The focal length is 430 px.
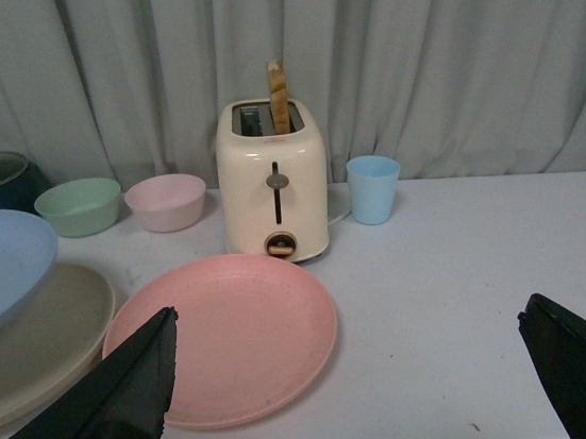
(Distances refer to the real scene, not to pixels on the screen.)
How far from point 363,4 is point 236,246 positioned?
1.257 ft

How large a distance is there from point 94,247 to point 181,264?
147mm

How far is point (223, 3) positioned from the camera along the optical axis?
0.564 metres

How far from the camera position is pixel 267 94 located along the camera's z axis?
650 mm

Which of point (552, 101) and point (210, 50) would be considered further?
point (552, 101)

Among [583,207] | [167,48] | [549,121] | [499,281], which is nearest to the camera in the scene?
[499,281]

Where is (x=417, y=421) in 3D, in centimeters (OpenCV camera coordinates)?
(10.7, 17.4, 36.3)

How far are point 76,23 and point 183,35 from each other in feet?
0.496

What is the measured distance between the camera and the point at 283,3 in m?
0.586

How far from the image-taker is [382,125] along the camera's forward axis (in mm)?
692

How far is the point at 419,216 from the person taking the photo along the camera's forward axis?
2.149ft

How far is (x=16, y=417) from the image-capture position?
367mm

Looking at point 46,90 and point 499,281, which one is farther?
point 46,90

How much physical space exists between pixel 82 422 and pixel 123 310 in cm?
41.5

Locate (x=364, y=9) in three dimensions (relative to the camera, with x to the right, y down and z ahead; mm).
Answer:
(102, -300, 596)

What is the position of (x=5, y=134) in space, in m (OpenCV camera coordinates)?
(-0.455, -0.135, 0.669)

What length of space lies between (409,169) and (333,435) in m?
0.513

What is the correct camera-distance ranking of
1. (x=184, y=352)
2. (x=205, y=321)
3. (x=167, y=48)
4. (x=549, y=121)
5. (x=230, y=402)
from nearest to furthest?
(x=230, y=402)
(x=184, y=352)
(x=205, y=321)
(x=167, y=48)
(x=549, y=121)

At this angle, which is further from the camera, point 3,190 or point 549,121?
point 549,121

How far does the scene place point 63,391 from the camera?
1.310 ft

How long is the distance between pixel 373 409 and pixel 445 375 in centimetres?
8.1

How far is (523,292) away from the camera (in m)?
0.498

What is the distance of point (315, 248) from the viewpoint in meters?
0.541
